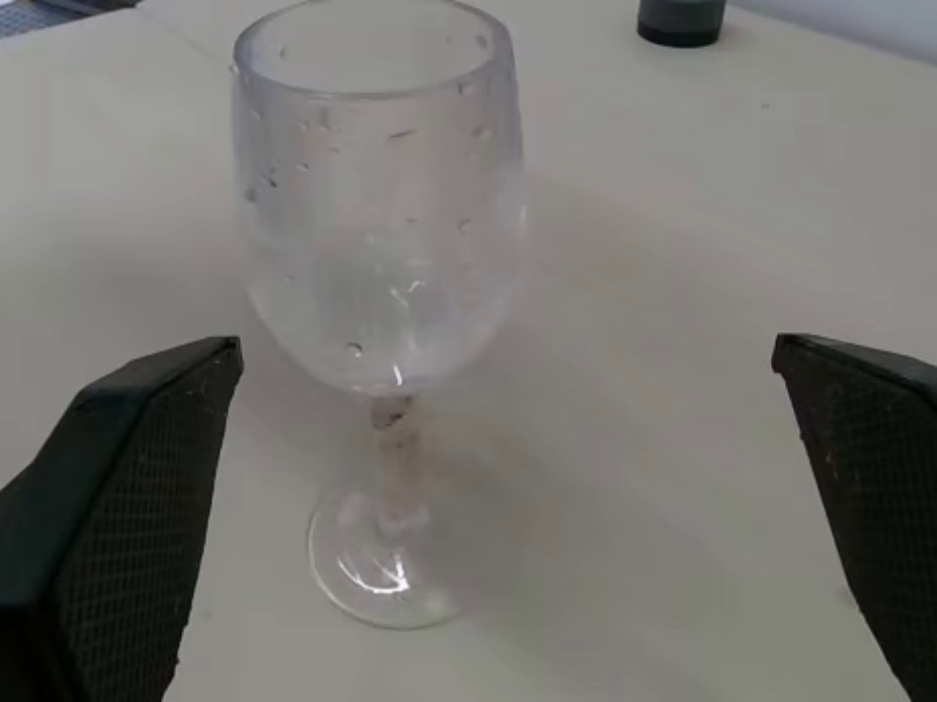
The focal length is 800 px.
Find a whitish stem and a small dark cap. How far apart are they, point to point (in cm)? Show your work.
Whitish stem: pixel (390, 438), depth ≈ 24.7 cm
Small dark cap: pixel (683, 9), depth ≈ 60.4 cm
Offset in the image plane ≈ 33.1 cm
Depth offset = 60.4 - 24.7 = 35.7 cm
Total distance = √(offset in the image plane² + depth offset²) = √(33.1² + 35.7²) = 48.7 cm
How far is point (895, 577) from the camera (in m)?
0.077
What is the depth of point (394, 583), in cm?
27.1
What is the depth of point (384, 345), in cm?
18.6
